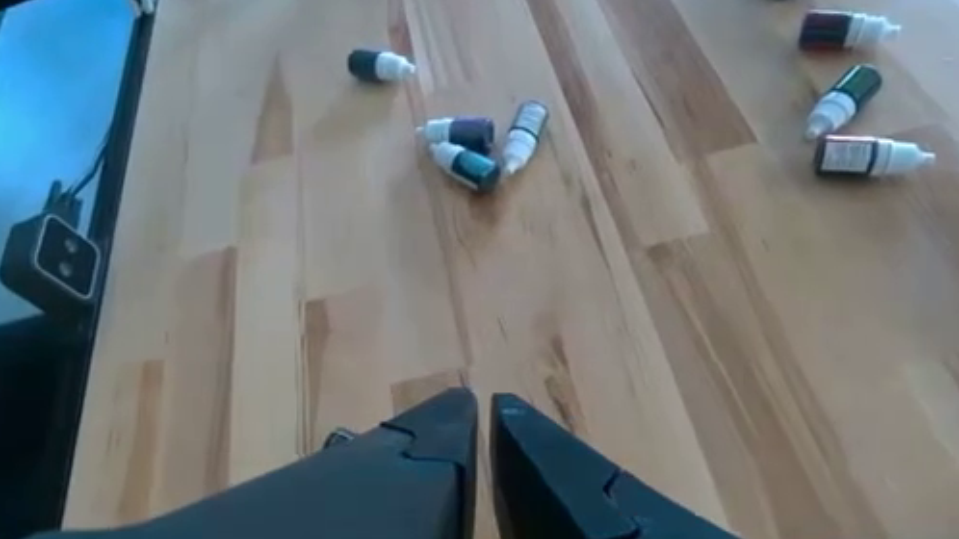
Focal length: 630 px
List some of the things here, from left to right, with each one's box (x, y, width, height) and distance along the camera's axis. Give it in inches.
1. small dropper bottle: [347, 48, 69, 35], 17.1 in
2. small dropper bottle: [416, 117, 79, 39], 14.7 in
3. small dropper bottle: [429, 141, 72, 53], 14.0 in
4. small dropper bottle: [503, 100, 46, 75], 14.3 in
5. small dropper bottle: [799, 10, 102, 40], 13.8 in
6. small dropper bottle: [805, 64, 77, 77], 12.7 in
7. small dropper bottle: [815, 135, 121, 42], 12.0 in

